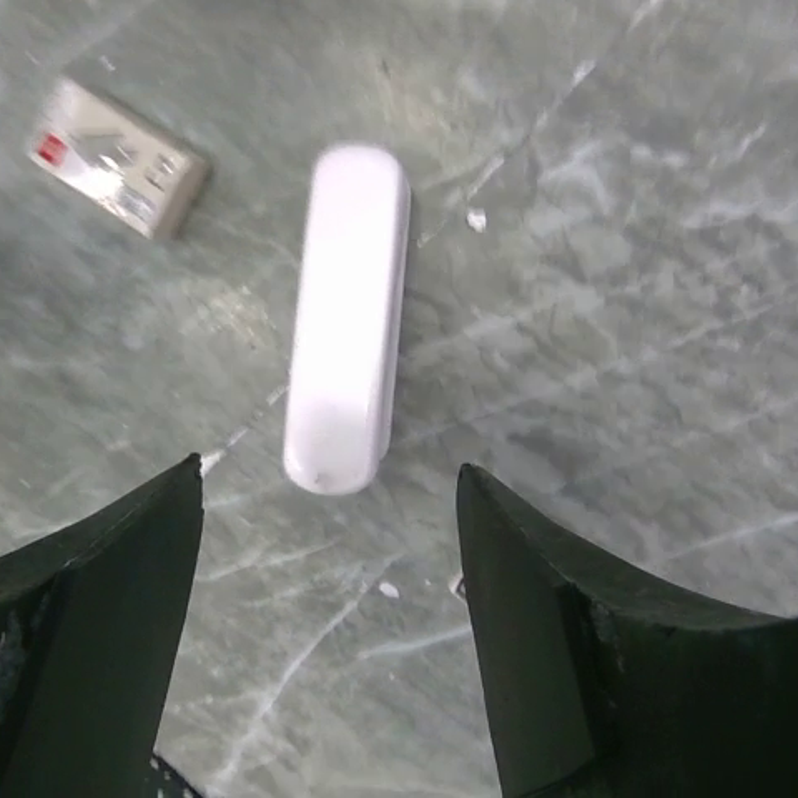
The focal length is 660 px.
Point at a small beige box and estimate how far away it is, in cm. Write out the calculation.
Pixel: (117, 158)
Opposite edges: (43, 117), (190, 205)
Size in pixels = √((190 − 43)² + (205 − 117)²) = 171 px
True size ≈ 5.7 cm
Distance = focal length × true size / size in pixels = 660 × 5.7 / 171 = 22.0 cm
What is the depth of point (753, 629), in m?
0.04
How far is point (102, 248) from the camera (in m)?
0.25
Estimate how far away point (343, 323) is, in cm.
19.1
